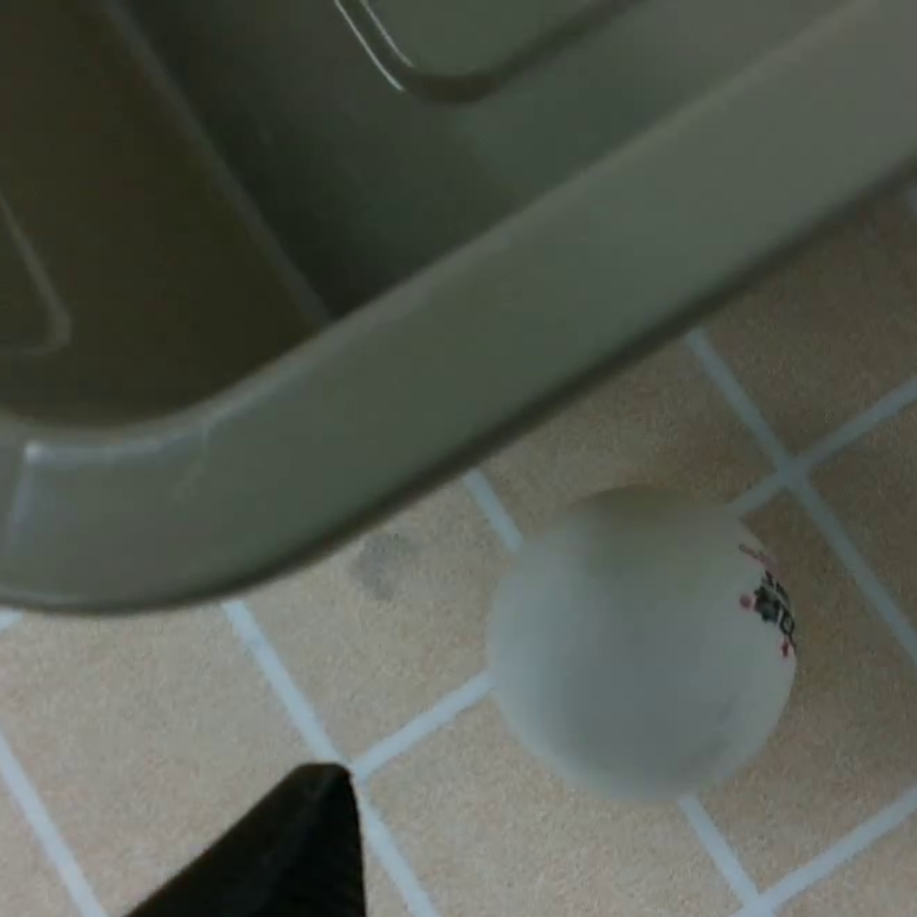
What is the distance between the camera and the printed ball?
6 inches
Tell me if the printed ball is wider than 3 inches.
No
